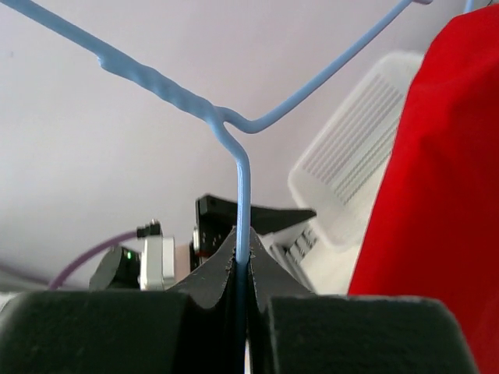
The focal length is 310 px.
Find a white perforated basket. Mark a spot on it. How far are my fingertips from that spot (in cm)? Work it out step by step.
Where the fingertips would meet: pixel (241, 231), depth ≈ 14.9 cm
White perforated basket: pixel (335, 179), depth ≈ 71.5 cm
Ahead = object depth − fingertip depth = 71.5 − 14.9 = 56.6 cm
Right of the fingertips ≈ 20.5 cm
Down from the fingertips ≈ -4.4 cm
Total distance = √(ahead² + right² + down²) = √(56.6² + 20.5² + (-4.4)²) = 60.4 cm
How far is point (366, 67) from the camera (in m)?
0.626
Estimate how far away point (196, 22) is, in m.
0.492
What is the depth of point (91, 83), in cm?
49.3
